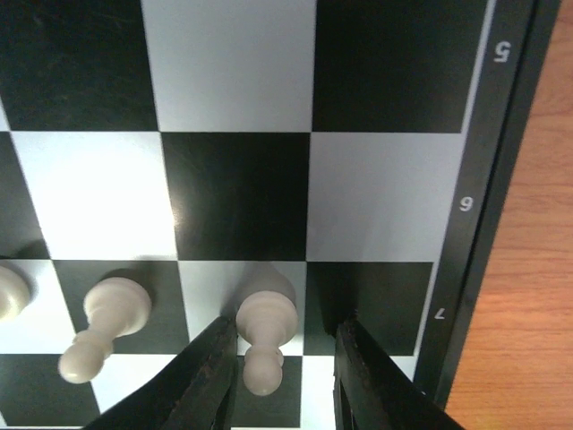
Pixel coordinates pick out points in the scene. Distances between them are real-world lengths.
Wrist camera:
Measured point to point, the point at (68, 179) and the point at (19, 268) are 3.0 cm apart.
From where the picture was taken, the point at (68, 179) is about 7.7 cm away.
Between the point at (461, 401) and the point at (271, 222), the distance is 11.0 cm.
The distance from the point at (174, 176) to the point at (107, 270) is 3.2 cm.
Along the optical axis, the point at (461, 401) is offset behind the point at (271, 222) by 5.0 cm.
